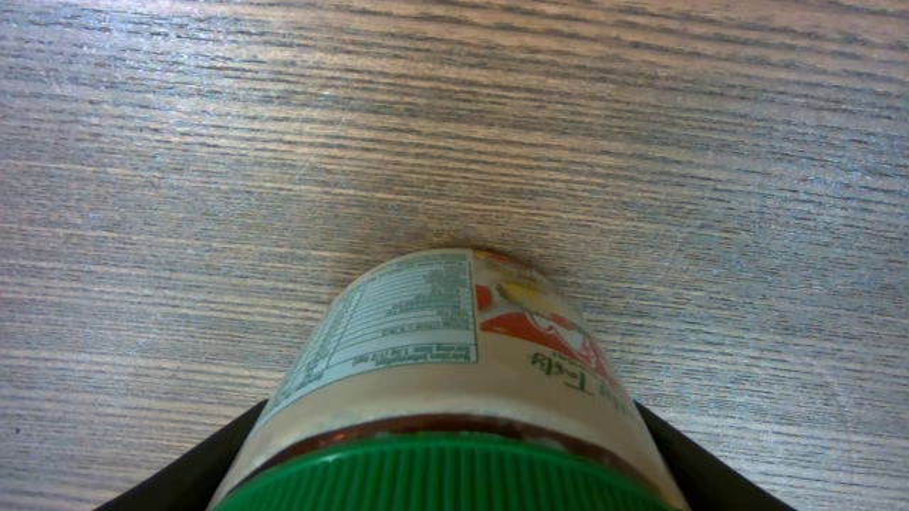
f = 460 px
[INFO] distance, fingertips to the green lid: 5.0cm.
